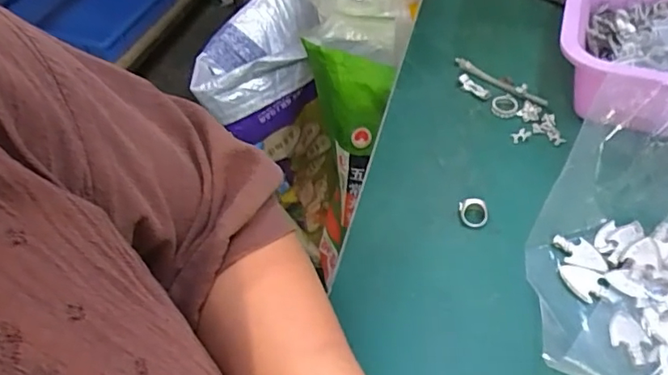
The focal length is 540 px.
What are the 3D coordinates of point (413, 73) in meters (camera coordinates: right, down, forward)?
(0.079, -0.113, 0.540)

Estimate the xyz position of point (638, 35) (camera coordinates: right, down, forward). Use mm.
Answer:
(282, -140, 504)

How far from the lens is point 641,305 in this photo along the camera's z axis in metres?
0.366

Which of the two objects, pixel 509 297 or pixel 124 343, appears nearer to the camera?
pixel 124 343

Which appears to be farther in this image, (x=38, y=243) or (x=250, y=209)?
(x=250, y=209)

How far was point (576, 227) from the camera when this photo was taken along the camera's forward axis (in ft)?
1.338

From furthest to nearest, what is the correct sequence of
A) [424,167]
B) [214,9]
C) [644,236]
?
[214,9]
[424,167]
[644,236]

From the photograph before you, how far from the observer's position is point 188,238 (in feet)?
1.021

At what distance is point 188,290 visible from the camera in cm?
30.8

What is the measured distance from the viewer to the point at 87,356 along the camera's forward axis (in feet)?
0.632

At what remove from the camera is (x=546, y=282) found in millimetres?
388

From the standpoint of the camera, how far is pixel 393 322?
14.63 inches

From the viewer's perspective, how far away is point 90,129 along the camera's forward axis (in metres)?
0.229

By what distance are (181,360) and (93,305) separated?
5.2cm

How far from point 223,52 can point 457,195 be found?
609 millimetres

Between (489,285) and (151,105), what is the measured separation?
254 millimetres

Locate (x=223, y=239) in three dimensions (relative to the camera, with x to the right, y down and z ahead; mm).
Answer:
(-61, 29, 303)

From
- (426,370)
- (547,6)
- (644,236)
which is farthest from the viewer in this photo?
(547,6)

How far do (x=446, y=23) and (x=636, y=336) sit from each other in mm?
385

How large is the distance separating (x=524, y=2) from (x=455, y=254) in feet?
1.188

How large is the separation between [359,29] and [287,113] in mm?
213

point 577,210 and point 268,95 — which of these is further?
point 268,95

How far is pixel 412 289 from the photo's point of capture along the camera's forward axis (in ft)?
1.263
